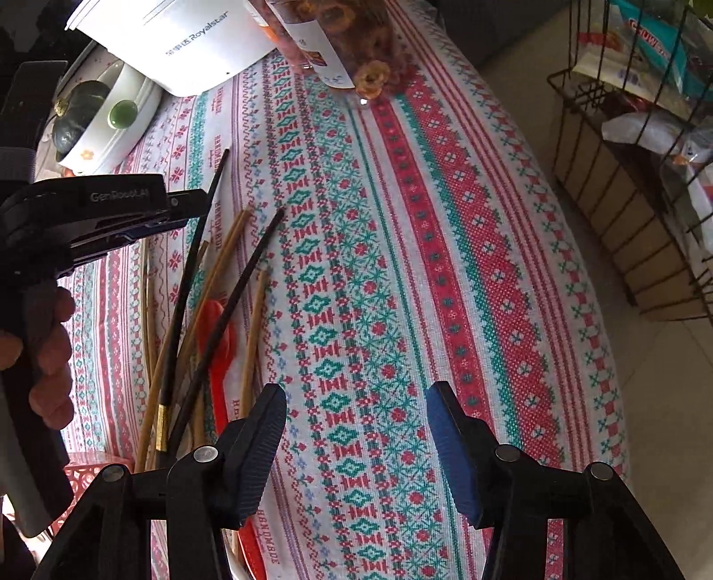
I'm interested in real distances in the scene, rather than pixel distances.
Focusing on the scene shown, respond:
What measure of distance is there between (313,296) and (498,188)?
12.0 cm

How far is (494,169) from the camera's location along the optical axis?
15.9 centimetres

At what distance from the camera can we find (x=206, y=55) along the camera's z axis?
20.5cm

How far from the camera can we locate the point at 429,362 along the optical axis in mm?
154

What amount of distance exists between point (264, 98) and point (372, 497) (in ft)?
1.004

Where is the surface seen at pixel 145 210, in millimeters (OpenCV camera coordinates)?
(-89, -37, 111)

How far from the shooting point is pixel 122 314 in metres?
0.248

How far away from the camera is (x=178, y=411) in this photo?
0.632 feet

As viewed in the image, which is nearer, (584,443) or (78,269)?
(584,443)

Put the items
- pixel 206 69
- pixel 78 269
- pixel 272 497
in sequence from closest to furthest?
pixel 272 497
pixel 206 69
pixel 78 269

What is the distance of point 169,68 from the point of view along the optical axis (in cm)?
21.0

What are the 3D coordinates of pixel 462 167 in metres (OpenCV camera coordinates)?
(0.060, -0.074, 0.167)

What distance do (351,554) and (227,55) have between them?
0.389 meters

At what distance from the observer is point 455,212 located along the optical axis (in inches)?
6.42

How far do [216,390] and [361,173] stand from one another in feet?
0.534

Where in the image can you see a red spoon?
(221,352)

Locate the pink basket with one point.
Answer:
[84, 468]

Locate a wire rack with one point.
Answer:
(632, 188)

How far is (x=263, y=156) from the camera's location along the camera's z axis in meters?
0.219

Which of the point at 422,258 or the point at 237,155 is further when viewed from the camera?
the point at 237,155
